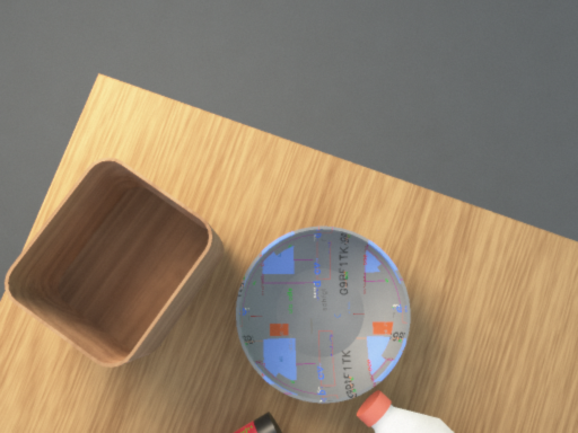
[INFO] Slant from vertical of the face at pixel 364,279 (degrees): 61
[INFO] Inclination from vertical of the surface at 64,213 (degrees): 0
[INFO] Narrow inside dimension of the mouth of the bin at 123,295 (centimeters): 11.2
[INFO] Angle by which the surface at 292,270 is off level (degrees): 25
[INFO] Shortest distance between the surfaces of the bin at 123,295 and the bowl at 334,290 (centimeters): 3.0
